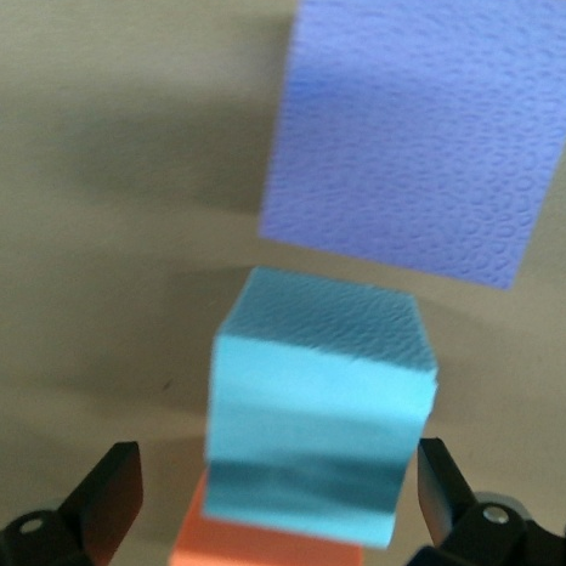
**Question:** Quick check: the blue block wider than 4 cm?
A) Yes
B) No
**Answer:** A

**Question:** Check the length of the blue block.
A) 26.3 cm
B) 14.6 cm
C) 47.5 cm
D) 8.1 cm
**Answer:** D

**Question:** Give me the range from the camera to the blue block.
A) 12.4 cm
B) 7.5 cm
**Answer:** A

